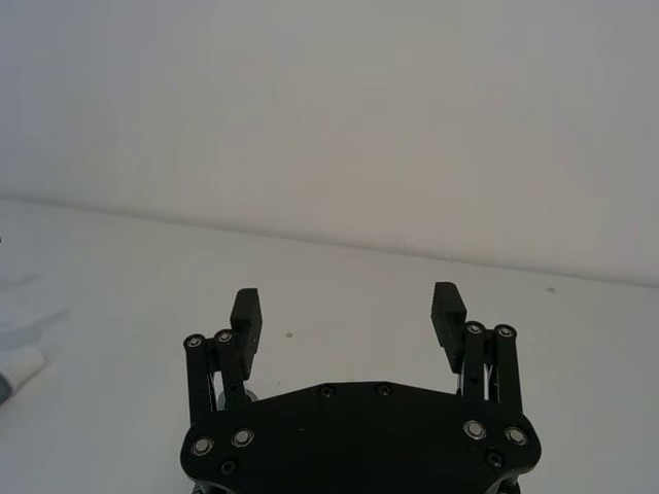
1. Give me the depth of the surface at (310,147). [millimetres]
421 millimetres
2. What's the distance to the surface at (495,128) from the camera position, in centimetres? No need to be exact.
36 centimetres
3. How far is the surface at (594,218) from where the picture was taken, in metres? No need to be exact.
0.37 metres
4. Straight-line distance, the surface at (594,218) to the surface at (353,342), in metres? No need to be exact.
0.25 metres
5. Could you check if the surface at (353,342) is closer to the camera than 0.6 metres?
Yes
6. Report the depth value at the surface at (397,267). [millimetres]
418 millimetres
